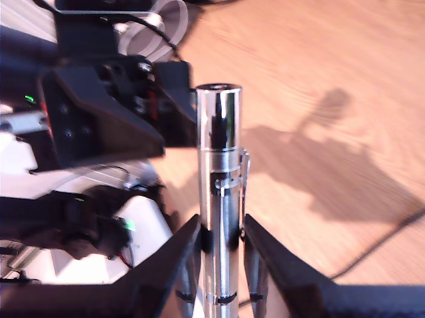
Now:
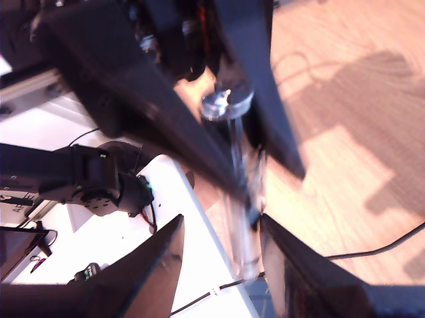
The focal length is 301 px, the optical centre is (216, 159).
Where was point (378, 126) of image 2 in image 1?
[325, 162]
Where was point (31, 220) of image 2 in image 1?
[14, 271]
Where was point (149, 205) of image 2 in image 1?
[127, 247]
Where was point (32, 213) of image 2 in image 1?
[15, 263]
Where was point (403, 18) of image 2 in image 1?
[339, 69]
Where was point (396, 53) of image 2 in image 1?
[336, 99]
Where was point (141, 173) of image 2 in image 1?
[118, 215]
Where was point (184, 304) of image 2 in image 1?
out of view
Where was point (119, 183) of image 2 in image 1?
[97, 225]
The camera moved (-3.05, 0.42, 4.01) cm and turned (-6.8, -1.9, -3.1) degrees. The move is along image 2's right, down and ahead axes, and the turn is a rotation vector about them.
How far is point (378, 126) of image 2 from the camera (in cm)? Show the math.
Match in image 1: (325, 162)
Lens distortion: small
Corrected for the turn = (325, 162) rotated by (6.8, 1.9, 3.1) degrees = (338, 132)
Shift in x = 338 - 378 = -40 px
Pixels from centre = 338 - 216 = 122 px
Depth = (focal length * move right - pixels from centre * move ahead) / shift = (301 * (-3.05) - 122 * 4.01) / (-40) = (-918.05 - 489.22) / (-40) = -1407.27 / (-40) = 35.2 cm
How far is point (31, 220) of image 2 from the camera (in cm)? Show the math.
Match in image 1: (14, 271)
Lens distortion: small
Corrected for the turn = (14, 271) rotated by (6.8, 1.9, 3.1) degrees = (30, 220)
Shift in x = 30 - 31 = -1 px, too small to triangulate
Depth by eye ≈ 134.3 cm
